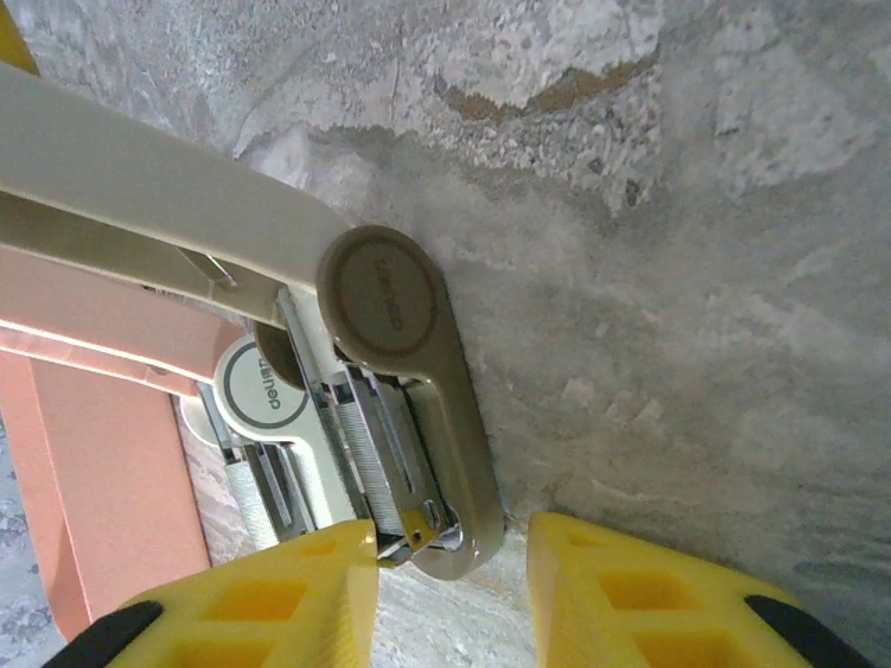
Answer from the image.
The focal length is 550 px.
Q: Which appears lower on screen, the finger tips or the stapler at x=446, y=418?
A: the finger tips
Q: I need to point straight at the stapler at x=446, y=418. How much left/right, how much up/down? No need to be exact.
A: 0 centimeters to the left and 2 centimeters up
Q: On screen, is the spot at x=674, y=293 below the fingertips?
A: no
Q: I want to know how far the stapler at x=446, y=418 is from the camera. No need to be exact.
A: 9 centimeters
